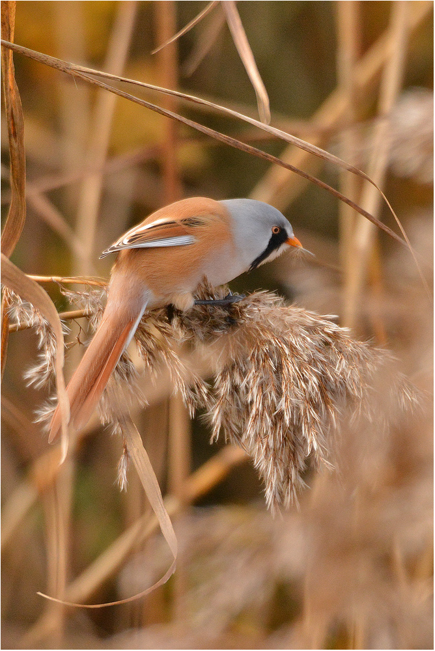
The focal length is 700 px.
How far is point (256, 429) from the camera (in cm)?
27.6
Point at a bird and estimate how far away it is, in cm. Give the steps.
Position in the image: (172, 277)
Edge pixels: (49, 437), (256, 200)
Apparent size = sqrt((256 - 49)^2 + (437 - 200)^2) = 315 px
Actual size: about 15.4 cm
Depth = focal length * actual size / apparent size = 700 * 15.4 / 315 = 34.2 cm
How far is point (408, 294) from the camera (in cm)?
27.1
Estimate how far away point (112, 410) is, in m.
0.276
